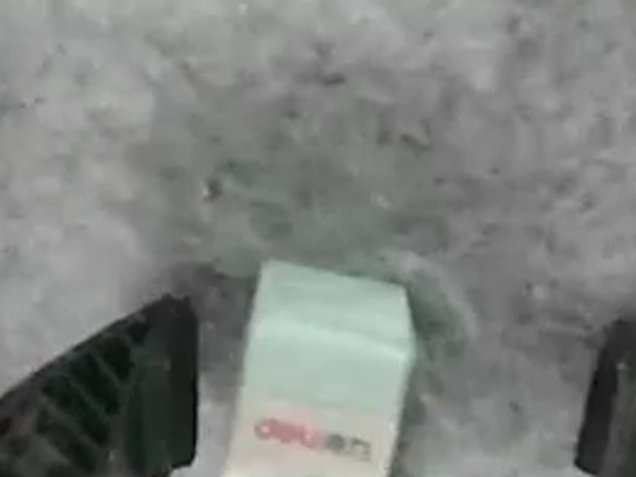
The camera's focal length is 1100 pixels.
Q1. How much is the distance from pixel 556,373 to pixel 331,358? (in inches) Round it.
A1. 1 in

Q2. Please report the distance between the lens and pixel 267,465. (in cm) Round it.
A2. Maybe 11 cm.

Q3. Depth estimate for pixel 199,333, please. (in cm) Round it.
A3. Roughly 12 cm.

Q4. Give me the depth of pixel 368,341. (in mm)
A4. It's about 108 mm away.

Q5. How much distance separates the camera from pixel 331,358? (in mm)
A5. I'd estimate 108 mm.

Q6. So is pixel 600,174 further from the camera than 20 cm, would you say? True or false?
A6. False.

